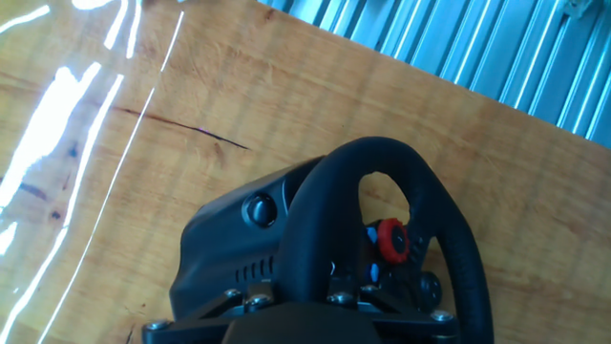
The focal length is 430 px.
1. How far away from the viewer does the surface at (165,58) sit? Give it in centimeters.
49.8 cm
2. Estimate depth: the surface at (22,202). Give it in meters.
0.483 m
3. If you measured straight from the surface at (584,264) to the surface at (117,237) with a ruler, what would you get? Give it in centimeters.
55.0 cm
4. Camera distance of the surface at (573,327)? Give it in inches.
20.4 in
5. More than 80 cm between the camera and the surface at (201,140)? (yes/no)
no
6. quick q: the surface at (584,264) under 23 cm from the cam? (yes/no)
no
